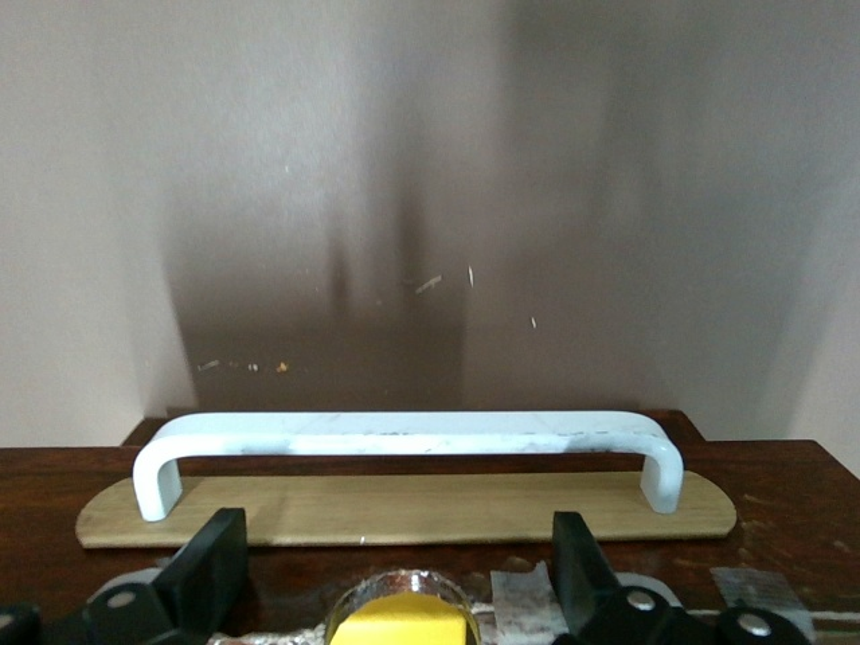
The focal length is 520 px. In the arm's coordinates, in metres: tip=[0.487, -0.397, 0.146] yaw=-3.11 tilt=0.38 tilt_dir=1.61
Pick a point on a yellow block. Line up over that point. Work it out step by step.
Yellow block: pixel (401, 618)
Where the gripper would land: (401, 525)
Gap right in the picture ≈ 0.001 m
Gap up in the picture ≈ 0.001 m
Picture right, in the arm's axes = (cos(yaw), sin(yaw)) = (cos(-3.11), sin(-3.11)) = (-1.000, -0.032)
Picture up, in the arm's axes = (-sin(yaw), cos(yaw)) = (0.032, -1.000)
Move = gap right × picture right + gap up × picture up = 0.001 × (-1.000, -0.032) + 0.001 × (0.032, -1.000) = (-0.001, -0.001) m
Goal = tip + move = (0.487, -0.397) + (-0.001, -0.001) = (0.486, -0.398) m
Distance to move = √((-0.001)² + (-0.001)²) = 0.001 m
Lined up to begin with (within 0.02 m)? 0.001 < 0.02, so yes
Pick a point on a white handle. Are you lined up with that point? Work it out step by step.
White handle: pixel (207, 433)
Where the gripper would land: (401, 525)
Gap right in the picture ≈ -0.064 m
Gap up in the picture ≈ 0.023 m
Picture right, in the arm's axes = (cos(yaw), sin(yaw)) = (cos(-3.11), sin(-3.11)) = (-1.000, -0.032)
Picture up, in the arm's axes = (-sin(yaw), cos(yaw)) = (0.032, -1.000)
Move = gap right × picture right + gap up × picture up = -0.064 × (-1.000, -0.032) + 0.023 × (0.032, -1.000) = (0.065, -0.021) m
Goal = tip + move = (0.487, -0.397) + (0.065, -0.021) = (0.552, -0.418) m
Distance to move = √(0.065² + (-0.021)²) = 0.068 m
Lined up (within 0.02 m)? 0.068 ≥ 0.02, so no
